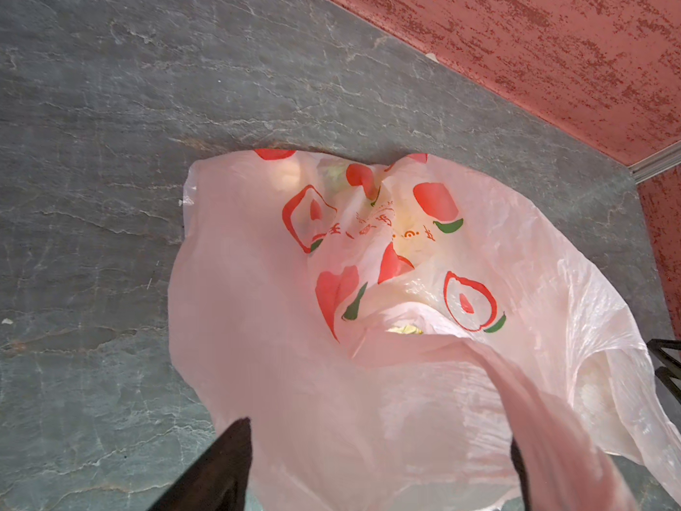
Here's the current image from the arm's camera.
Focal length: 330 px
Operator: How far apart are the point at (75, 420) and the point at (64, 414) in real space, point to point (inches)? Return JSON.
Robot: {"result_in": 0.3}
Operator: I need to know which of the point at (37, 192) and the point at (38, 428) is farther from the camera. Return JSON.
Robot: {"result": "point at (37, 192)"}
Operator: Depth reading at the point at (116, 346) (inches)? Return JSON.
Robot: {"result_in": 11.5}
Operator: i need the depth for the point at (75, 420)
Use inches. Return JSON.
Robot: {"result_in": 10.6}
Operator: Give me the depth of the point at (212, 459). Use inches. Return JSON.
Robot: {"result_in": 3.3}
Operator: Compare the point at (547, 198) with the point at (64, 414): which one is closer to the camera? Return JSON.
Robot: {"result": "point at (64, 414)"}
